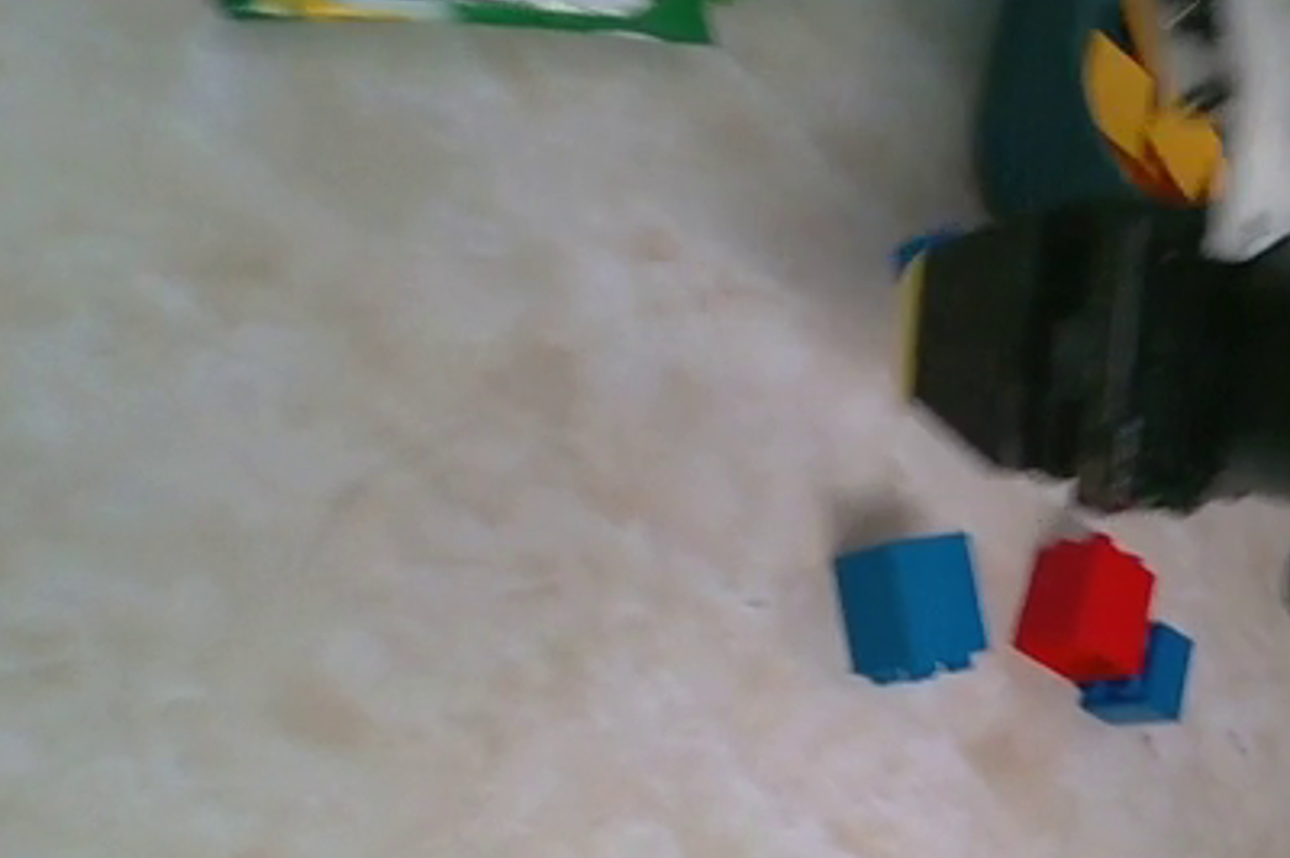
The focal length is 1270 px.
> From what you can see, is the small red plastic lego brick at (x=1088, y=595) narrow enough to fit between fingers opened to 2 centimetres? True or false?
False
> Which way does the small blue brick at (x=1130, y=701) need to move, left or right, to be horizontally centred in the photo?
Left
